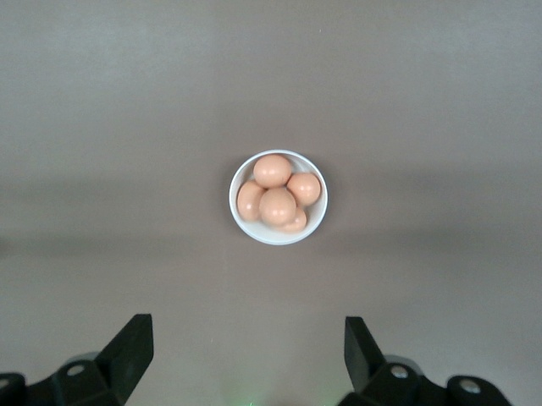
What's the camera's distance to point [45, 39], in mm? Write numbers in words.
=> three hundred ninety-six millimetres
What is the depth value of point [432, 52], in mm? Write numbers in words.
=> three hundred eighty-five millimetres
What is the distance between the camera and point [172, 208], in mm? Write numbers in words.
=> four hundred fifty-six millimetres
